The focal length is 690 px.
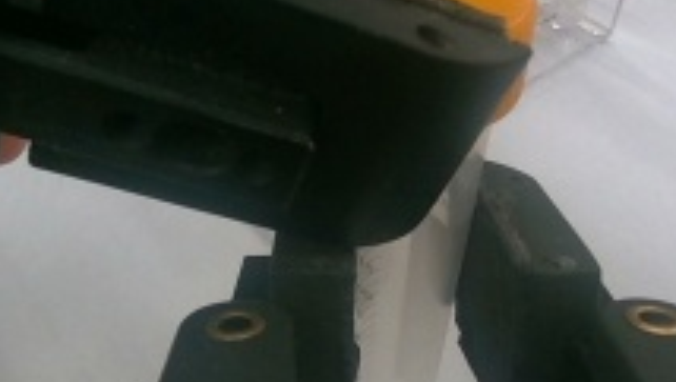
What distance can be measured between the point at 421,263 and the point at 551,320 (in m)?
0.020

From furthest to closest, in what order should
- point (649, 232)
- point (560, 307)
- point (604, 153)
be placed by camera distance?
point (604, 153)
point (649, 232)
point (560, 307)

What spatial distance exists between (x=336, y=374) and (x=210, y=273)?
0.464 feet

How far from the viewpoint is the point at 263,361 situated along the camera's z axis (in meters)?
0.067

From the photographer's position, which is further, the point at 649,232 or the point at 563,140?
the point at 563,140

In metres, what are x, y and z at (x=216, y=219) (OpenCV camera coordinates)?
(-0.040, 0.010, 0.228)

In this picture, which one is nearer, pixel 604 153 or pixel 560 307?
pixel 560 307

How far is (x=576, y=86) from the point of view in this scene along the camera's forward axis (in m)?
0.267

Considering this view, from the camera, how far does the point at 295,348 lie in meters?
0.076

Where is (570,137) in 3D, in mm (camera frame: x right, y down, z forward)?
(84, -19, 248)

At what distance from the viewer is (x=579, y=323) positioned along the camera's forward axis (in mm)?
76

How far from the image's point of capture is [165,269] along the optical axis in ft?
0.704

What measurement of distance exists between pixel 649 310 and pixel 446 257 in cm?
2.6

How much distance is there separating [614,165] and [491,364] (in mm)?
175

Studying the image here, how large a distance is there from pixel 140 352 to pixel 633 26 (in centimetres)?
23.7

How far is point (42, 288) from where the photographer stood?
0.211 m

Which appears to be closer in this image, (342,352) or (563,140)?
(342,352)

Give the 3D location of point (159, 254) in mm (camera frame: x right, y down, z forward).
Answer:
(-56, 20, 219)

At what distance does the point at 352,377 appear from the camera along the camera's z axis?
0.256 feet

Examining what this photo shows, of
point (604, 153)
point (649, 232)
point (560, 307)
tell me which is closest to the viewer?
point (560, 307)

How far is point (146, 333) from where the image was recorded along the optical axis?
0.199 metres

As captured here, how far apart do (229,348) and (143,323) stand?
14.2 cm

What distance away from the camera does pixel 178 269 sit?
8.44 inches
